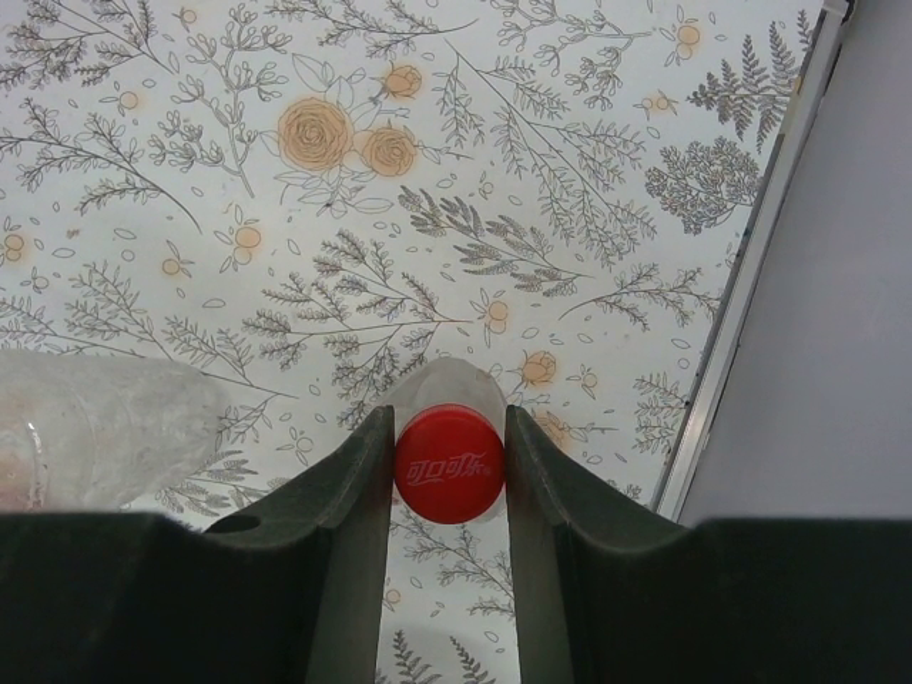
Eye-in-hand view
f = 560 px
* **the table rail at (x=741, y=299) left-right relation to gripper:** Right
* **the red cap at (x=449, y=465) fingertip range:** 1.5 cm
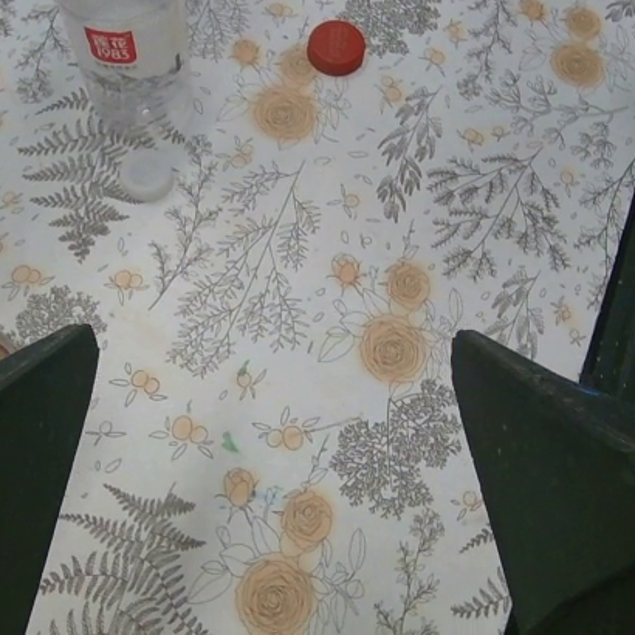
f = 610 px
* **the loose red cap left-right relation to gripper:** Right
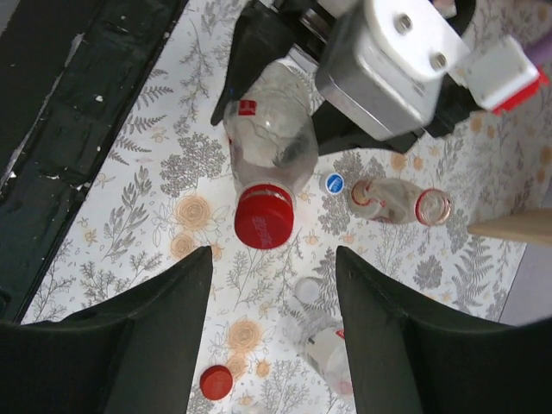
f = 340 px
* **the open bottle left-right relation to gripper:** Right
